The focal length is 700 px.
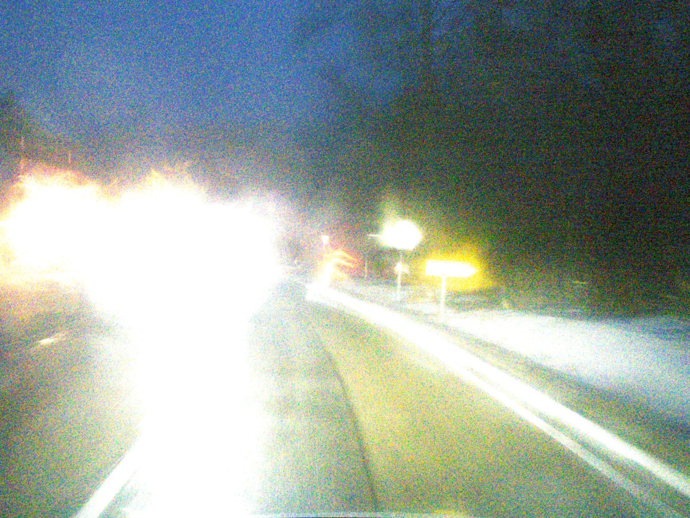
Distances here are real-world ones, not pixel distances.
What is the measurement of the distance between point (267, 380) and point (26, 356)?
13.5 ft

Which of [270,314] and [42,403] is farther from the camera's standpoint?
[270,314]

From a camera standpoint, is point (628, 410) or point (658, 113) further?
point (658, 113)

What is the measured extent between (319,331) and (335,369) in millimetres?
4872

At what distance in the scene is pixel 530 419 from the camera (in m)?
6.84

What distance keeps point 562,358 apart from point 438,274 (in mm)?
7032

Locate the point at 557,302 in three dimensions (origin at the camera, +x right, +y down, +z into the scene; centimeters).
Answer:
(553, 107, 1820)

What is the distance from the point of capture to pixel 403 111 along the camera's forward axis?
25.4 metres

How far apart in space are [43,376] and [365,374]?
414 cm

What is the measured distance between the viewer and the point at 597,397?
7.42 metres

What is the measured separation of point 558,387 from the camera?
7.92 m

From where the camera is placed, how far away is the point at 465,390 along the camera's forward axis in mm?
8133

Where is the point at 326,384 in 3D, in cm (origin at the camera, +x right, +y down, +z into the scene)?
(-22, 146, 847)

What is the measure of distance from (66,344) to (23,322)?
115 inches

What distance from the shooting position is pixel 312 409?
23.6 feet

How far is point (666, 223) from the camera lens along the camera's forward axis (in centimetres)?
1416

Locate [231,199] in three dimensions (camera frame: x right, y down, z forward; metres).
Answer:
(-12.48, -6.25, 76.22)

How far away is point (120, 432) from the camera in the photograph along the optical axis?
20.5 ft

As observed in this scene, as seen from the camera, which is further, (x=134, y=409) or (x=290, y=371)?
(x=290, y=371)

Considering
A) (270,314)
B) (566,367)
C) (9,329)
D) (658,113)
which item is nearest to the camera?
(566,367)

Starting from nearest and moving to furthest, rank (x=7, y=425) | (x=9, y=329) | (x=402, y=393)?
(x=7, y=425) < (x=402, y=393) < (x=9, y=329)

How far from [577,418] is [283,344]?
6435 mm

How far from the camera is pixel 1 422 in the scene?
6.49 metres
